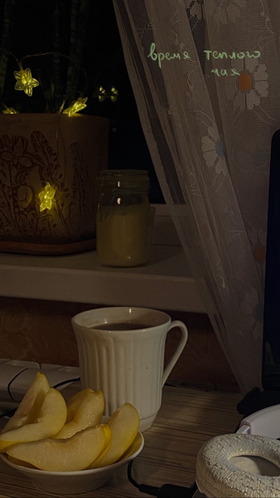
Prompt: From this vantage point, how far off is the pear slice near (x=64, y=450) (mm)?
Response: The pear slice near (x=64, y=450) sits about 687 millimeters away.

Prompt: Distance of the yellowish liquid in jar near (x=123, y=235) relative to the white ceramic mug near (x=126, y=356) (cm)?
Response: Around 31.3 centimeters.

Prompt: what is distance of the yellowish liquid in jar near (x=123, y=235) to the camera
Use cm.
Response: It's about 106.9 centimeters away.

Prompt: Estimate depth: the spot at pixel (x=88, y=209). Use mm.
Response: About 1197 millimeters.

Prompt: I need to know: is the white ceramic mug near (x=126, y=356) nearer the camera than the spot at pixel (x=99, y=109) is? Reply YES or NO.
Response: YES

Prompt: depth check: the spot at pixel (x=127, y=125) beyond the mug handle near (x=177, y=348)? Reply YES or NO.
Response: YES

